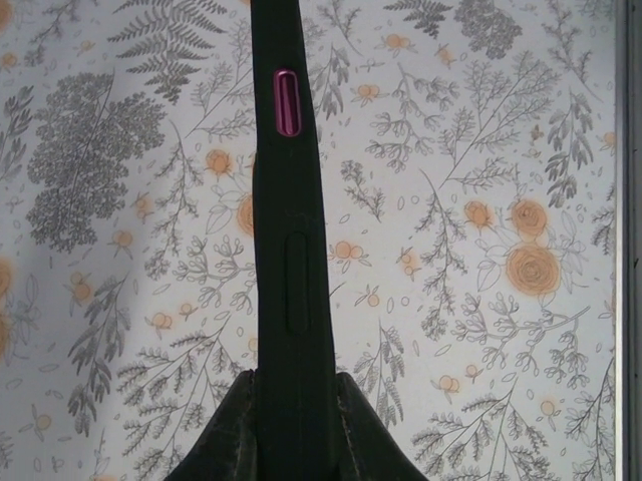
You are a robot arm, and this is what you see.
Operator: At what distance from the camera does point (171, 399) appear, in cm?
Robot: I'd estimate 28.4cm.
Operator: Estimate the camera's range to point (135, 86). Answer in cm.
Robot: It's roughly 34.7cm from the lens.
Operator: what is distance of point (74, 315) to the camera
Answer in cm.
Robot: I'd estimate 29.4cm.
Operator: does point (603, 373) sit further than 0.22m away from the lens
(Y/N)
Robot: Y
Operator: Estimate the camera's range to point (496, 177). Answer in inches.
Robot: 13.8in, roughly.
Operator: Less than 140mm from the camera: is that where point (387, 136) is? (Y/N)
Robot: N
